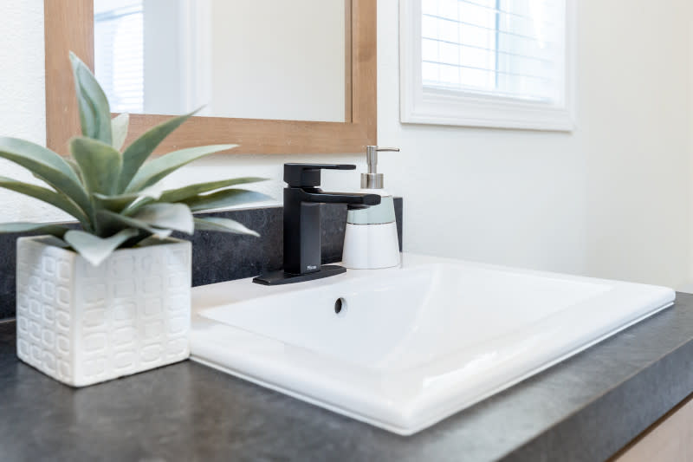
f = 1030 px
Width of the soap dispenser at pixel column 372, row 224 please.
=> 0.07 meters.
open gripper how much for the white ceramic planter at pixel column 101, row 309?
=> 0.11 meters.
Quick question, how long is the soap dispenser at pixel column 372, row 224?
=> 0.17 meters.
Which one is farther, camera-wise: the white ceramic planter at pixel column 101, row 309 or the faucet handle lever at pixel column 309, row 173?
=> The faucet handle lever.
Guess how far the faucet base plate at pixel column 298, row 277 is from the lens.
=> 1.35 meters.
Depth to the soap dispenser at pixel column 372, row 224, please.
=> 1.46 meters.
